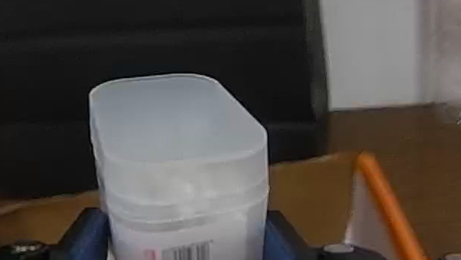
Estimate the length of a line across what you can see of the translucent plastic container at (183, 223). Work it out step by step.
Physical span ≈ 3.5 cm
Opposite edges: (110, 230), (265, 218)
Span in pixels = √((265 − 110)² + (230 − 218)²) = 155 px
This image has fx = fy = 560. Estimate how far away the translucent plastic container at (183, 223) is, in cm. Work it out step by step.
Depth = focal length × physical span ÷ span in pixels = 560 × 3.5 ÷ 155 = 12.6 cm
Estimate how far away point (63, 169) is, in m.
0.378
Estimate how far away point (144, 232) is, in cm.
11.9
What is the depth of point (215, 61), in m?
0.305
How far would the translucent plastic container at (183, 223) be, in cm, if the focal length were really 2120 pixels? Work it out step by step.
Depth = focal length × physical span ÷ span in pixels = 2120 × 3.5 ÷ 155 = 47.9 cm
